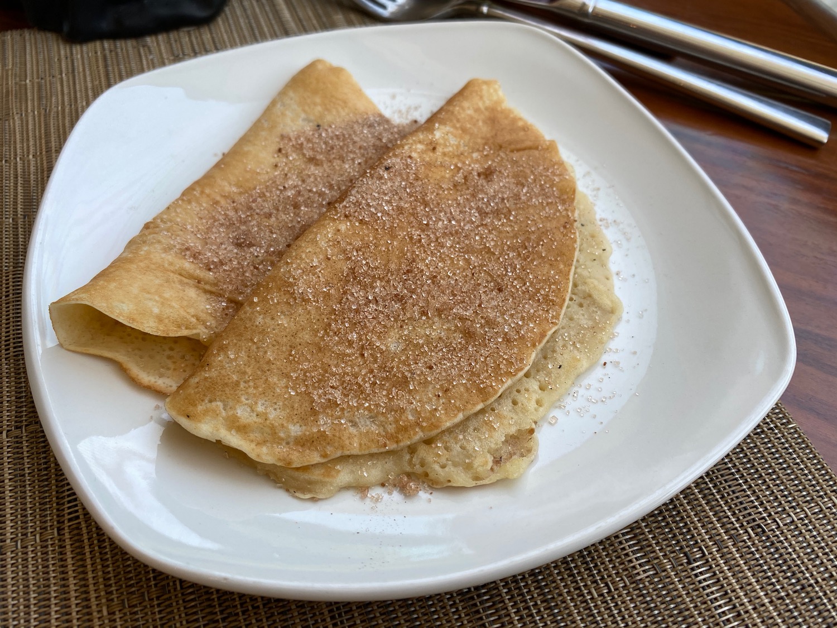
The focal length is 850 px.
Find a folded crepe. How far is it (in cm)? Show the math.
Location: (400, 297)
Edge pixels: (229, 445), (557, 153)
Size in pixels = sqrt((557 - 229)^2 + (445 - 153)^2) = 439 px
True size: about 15.2 cm
Depth = focal length * true size / size in pixels = 850 * 15.2 / 439 = 29.4 cm
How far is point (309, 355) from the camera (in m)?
0.283
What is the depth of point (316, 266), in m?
0.300
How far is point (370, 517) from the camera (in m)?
0.268
